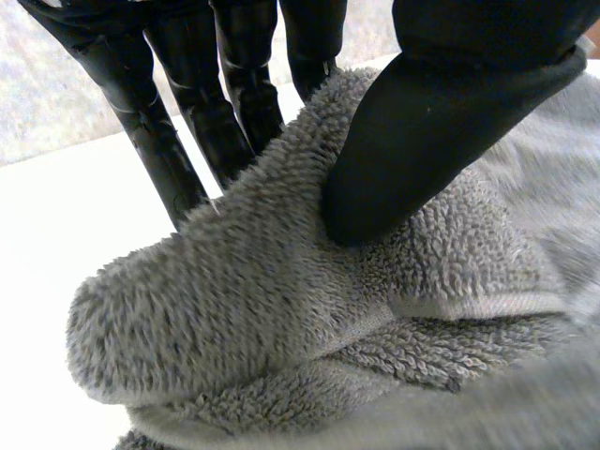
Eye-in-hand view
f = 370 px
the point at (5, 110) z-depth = 51.3 cm
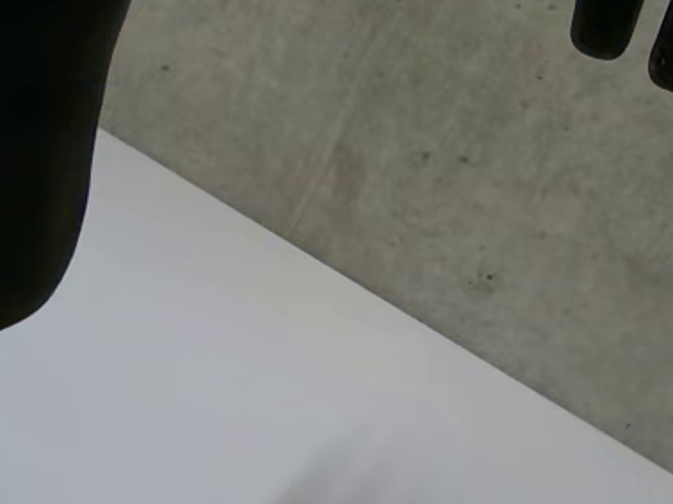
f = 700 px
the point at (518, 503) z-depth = 51.4 cm
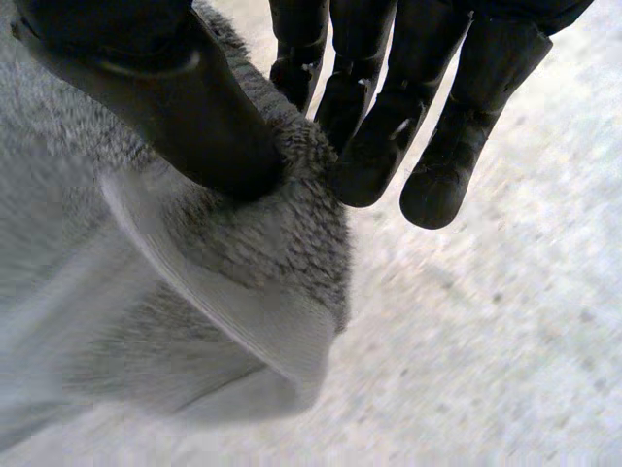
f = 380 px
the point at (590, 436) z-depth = 42.6 cm
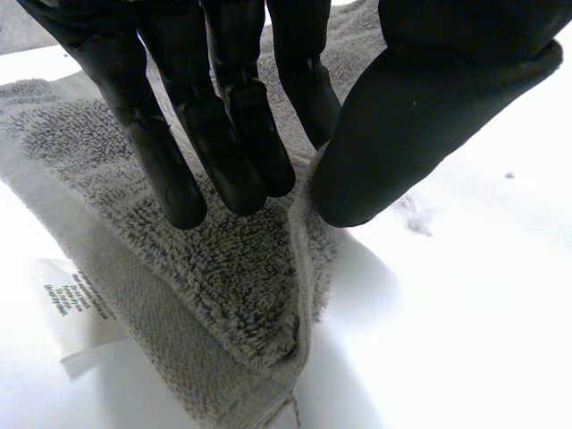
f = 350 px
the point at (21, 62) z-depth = 51.8 cm
